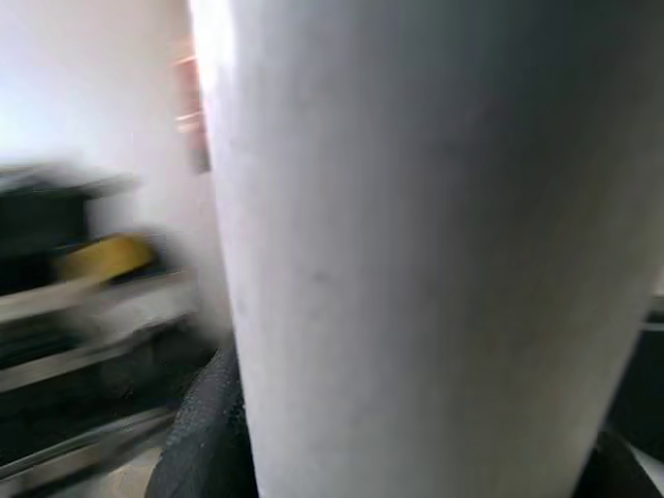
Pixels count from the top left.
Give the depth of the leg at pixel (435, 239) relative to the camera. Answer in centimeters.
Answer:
Its depth is about 4.1 cm.
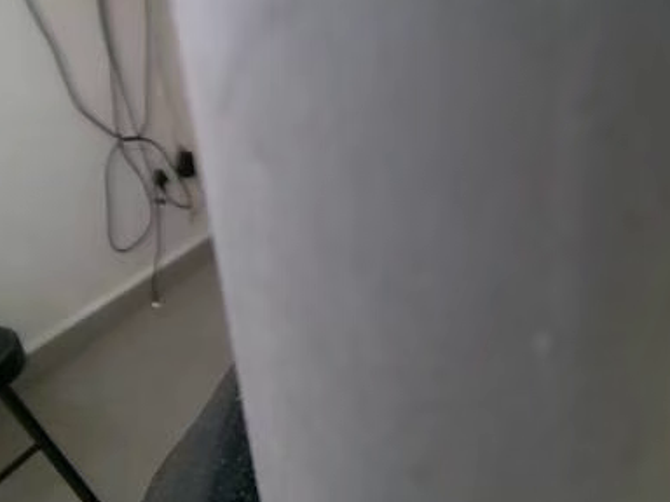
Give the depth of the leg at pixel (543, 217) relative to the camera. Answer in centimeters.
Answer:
Its depth is about 4.1 cm.
